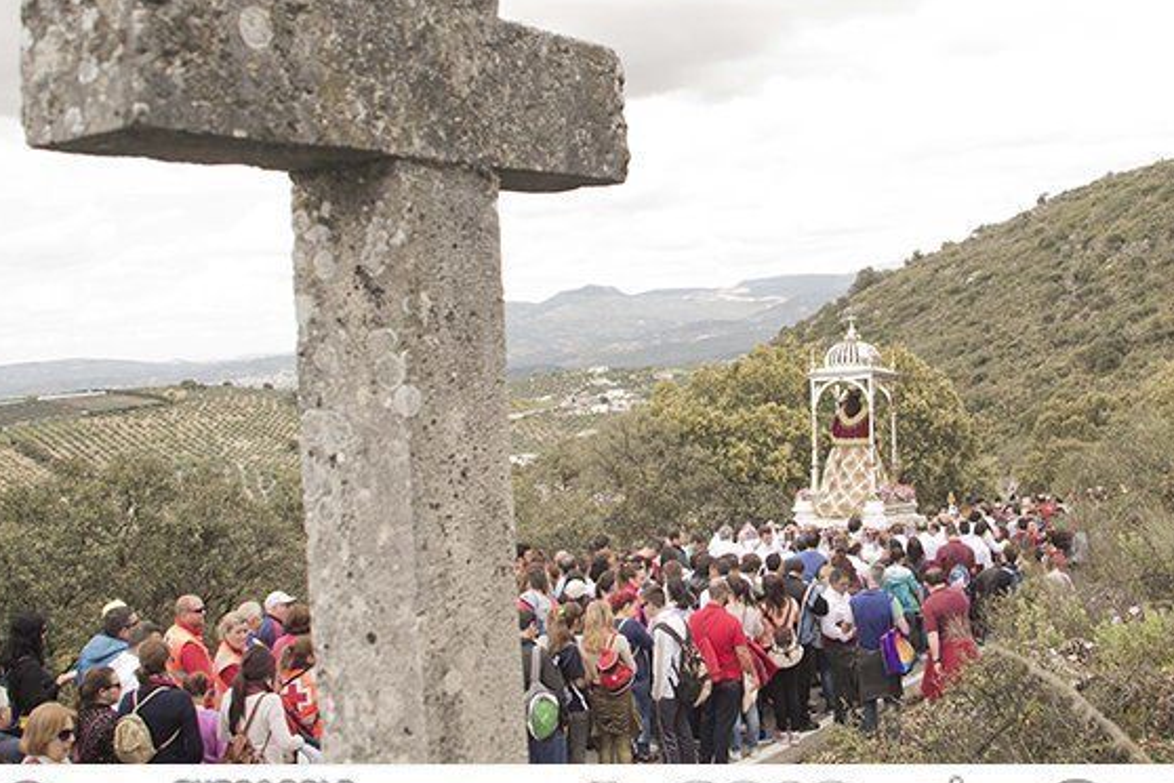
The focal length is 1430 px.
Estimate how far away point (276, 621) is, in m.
8.594
